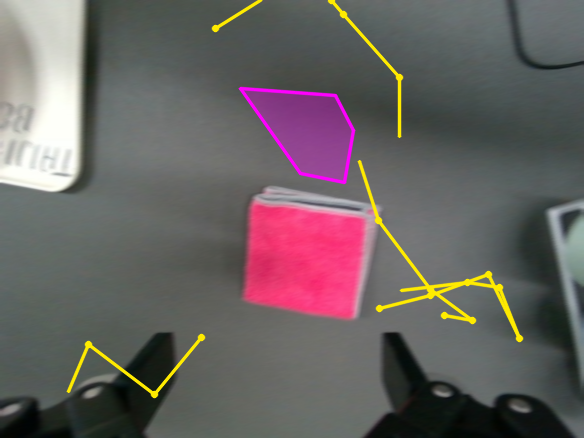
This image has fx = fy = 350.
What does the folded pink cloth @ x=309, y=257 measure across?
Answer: Around 12.4 cm, I'd say.
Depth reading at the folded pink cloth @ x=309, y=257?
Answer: About 35.5 cm.
